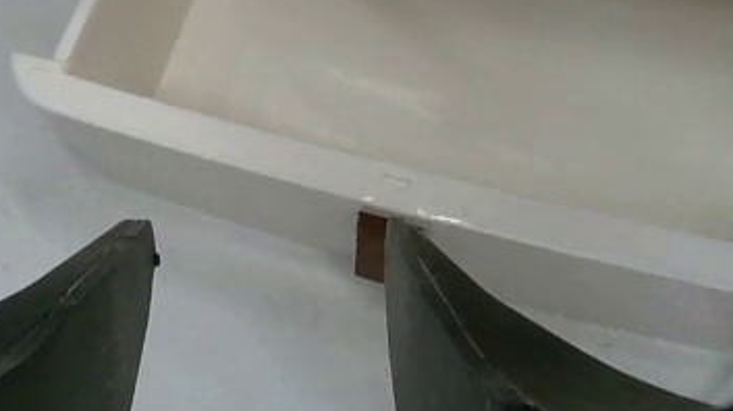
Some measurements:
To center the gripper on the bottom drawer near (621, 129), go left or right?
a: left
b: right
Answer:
b
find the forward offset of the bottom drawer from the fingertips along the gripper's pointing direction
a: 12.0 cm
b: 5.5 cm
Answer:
a
